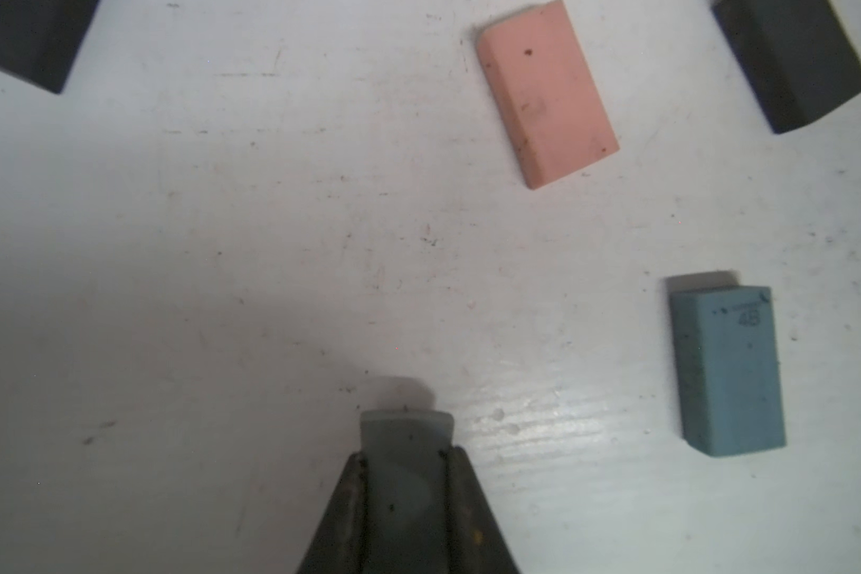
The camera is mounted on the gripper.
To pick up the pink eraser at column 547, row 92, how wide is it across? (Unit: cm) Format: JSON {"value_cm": 2.6}
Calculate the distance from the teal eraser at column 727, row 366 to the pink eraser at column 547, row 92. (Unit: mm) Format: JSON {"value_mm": 89}
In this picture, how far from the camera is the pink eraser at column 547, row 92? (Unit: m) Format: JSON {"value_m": 0.098}
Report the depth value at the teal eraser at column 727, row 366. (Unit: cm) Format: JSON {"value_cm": 10.1}
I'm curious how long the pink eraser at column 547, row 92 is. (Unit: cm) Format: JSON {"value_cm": 4.4}
